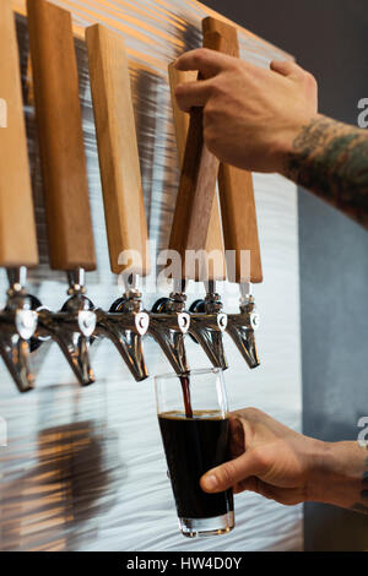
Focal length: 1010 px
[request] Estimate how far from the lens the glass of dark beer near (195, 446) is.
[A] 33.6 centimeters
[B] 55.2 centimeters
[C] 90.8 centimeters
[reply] C
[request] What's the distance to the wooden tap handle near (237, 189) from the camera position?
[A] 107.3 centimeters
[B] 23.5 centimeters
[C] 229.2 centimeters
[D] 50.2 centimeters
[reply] A
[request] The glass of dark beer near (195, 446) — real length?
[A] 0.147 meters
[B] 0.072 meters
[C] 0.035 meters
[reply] A
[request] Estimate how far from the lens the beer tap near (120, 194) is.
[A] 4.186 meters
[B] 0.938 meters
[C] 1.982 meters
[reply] B
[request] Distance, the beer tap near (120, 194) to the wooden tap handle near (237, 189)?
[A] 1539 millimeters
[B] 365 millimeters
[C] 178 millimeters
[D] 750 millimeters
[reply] C
